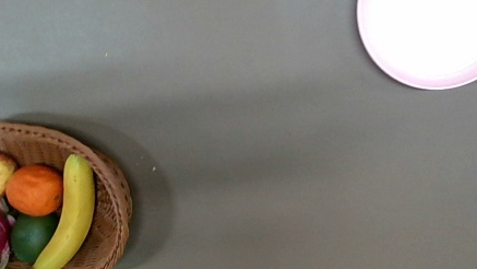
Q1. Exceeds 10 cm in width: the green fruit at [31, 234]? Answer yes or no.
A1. No.

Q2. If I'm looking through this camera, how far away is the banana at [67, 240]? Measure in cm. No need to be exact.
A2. 61 cm.

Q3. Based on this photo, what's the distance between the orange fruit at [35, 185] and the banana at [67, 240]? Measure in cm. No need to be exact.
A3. 9 cm.

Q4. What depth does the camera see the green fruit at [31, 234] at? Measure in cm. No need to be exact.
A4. 61 cm.

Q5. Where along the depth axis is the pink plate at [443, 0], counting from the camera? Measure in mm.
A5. 517 mm.

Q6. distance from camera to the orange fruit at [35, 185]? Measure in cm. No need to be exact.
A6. 59 cm.

